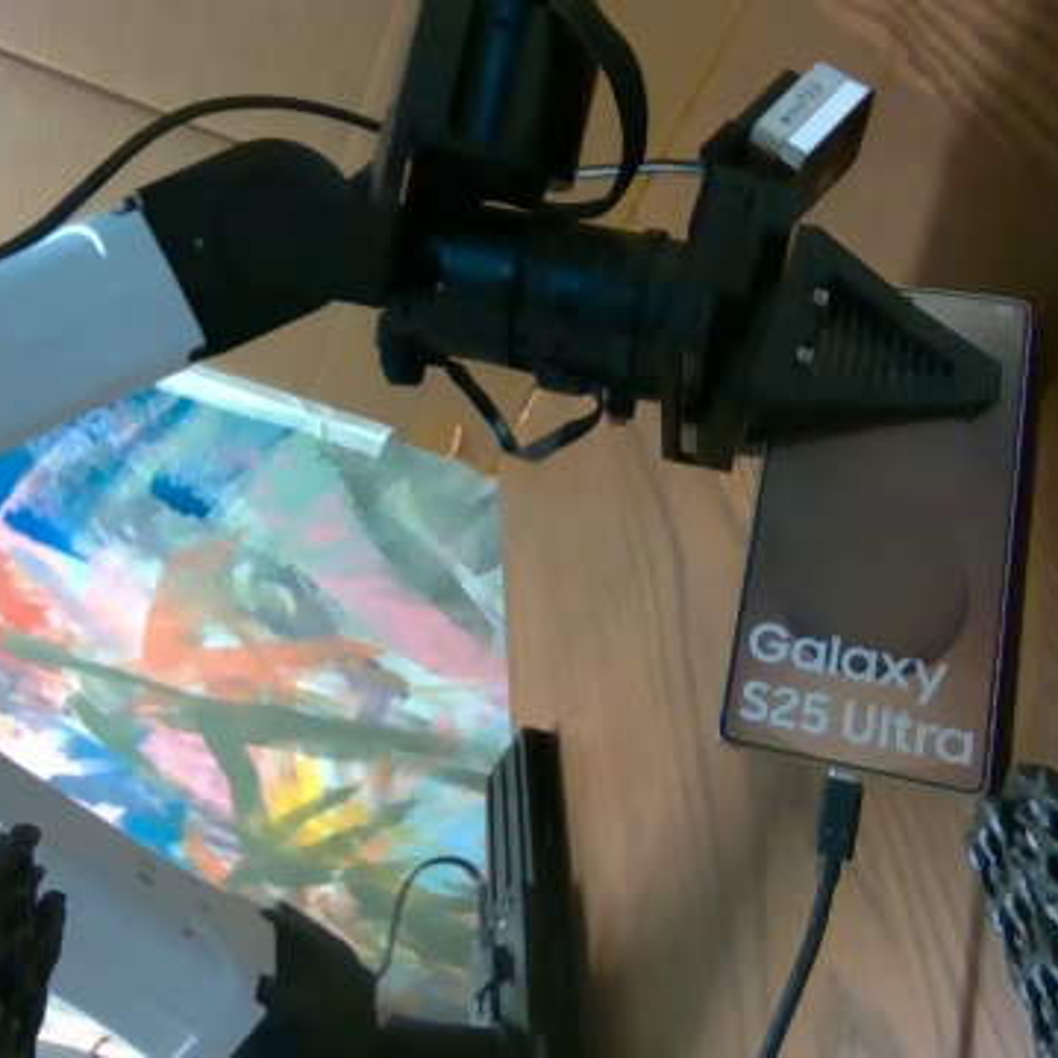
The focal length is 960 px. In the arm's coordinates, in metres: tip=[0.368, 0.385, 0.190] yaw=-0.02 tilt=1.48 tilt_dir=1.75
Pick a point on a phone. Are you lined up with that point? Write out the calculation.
Phone: at (886, 559)
Where the gripper would land if lowered vertically: right of the image
Offset right in the image ~ -0.038 m
Offset up in the image ~ 0.177 m
Image right, in the arm's axes = (cos(yaw), sin(yaw)) = (cos(-0.02), sin(-0.02)) = (1.000, -0.020)
Image up, in the arm's axes = (-sin(yaw), cos(yaw)) = (0.020, 1.000)
Move = offset right * image right + offset up * image up = -0.038 * (1.000, -0.020) + 0.177 * (0.020, 1.000) = (-0.034, 0.178) m
Goal = tip + move = (0.368, 0.385) + (-0.034, 0.178) = (0.334, 0.563) m
Length of the move = sqrt((-0.034)**2 + 0.178**2) = 0.181 m
Lined up (within 0.02 m)? 0.181 >= 0.02, so no
